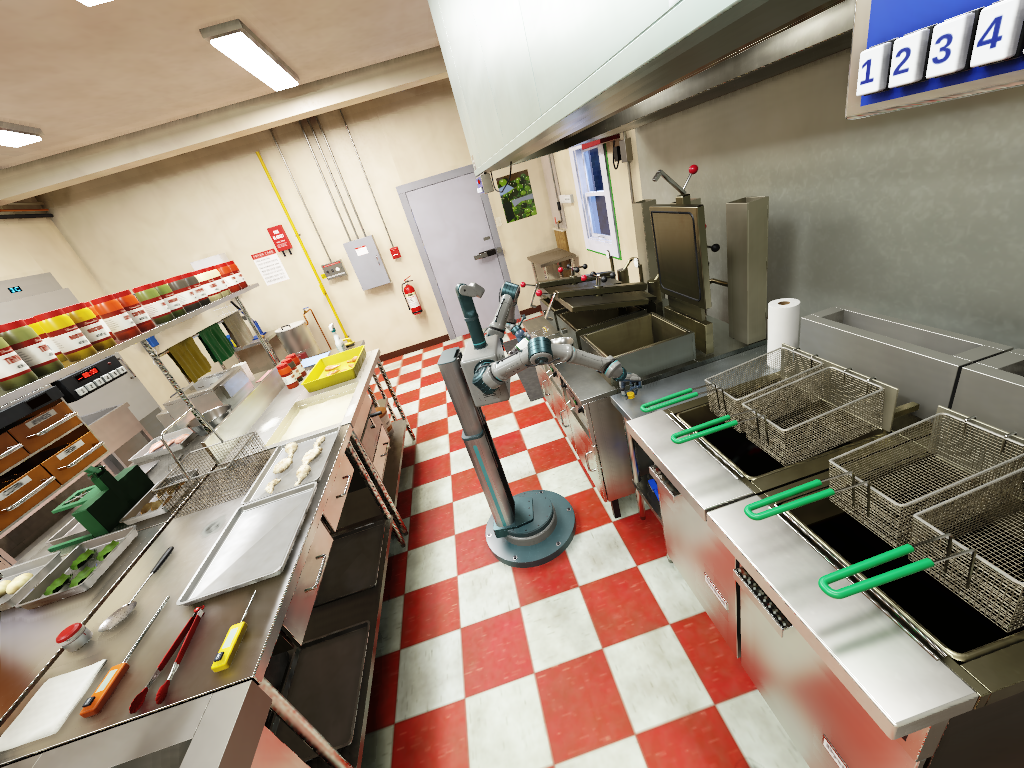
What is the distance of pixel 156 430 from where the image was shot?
4914mm

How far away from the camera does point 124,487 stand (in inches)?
76.55

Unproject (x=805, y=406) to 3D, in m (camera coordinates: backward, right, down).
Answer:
(-1.291, 0.949, 0.073)

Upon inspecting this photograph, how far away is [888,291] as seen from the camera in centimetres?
147.9

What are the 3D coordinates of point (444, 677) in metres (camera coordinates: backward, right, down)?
(-1.756, -0.297, 1.290)

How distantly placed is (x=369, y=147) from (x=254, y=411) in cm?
375.0

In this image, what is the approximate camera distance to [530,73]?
100.2cm

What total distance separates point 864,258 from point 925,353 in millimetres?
623

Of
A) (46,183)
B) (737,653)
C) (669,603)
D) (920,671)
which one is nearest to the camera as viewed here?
(920,671)

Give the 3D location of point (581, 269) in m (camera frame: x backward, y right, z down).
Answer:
(-5.009, 0.872, -1.436)

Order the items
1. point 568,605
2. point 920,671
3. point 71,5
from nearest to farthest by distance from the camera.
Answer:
point 920,671, point 568,605, point 71,5

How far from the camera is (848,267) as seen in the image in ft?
5.248

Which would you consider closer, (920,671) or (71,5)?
(920,671)

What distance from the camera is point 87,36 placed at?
7.535 ft

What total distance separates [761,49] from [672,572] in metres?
1.981

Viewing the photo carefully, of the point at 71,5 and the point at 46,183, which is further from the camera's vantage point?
the point at 46,183

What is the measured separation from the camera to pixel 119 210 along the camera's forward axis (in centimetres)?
462.7

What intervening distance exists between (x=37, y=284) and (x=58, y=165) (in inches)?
49.29

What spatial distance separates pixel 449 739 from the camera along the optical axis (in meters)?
1.549

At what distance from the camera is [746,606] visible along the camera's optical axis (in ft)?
3.972

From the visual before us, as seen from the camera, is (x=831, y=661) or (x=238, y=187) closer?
(x=831, y=661)

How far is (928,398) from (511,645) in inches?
69.55

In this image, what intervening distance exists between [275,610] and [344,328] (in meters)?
4.955
